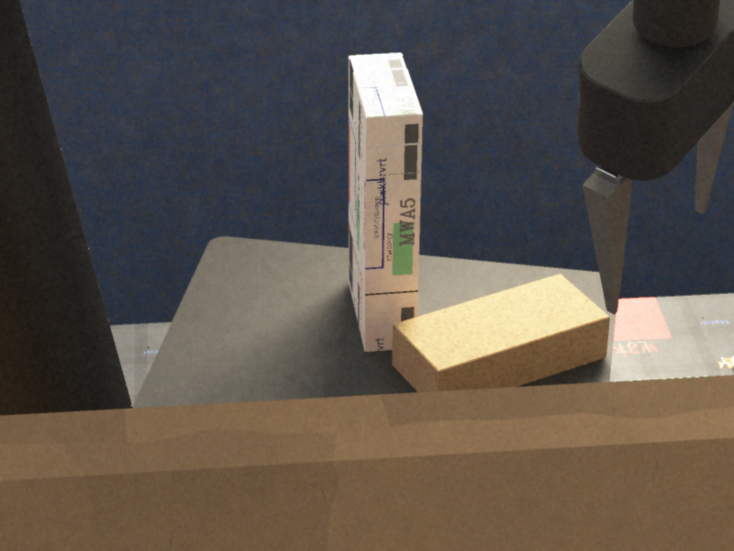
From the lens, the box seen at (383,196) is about 1157 mm away.
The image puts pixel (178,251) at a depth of 1626 mm.
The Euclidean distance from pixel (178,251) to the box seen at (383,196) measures 504 mm.
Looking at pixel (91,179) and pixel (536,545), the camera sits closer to pixel (536,545).
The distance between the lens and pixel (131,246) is 1619 mm.
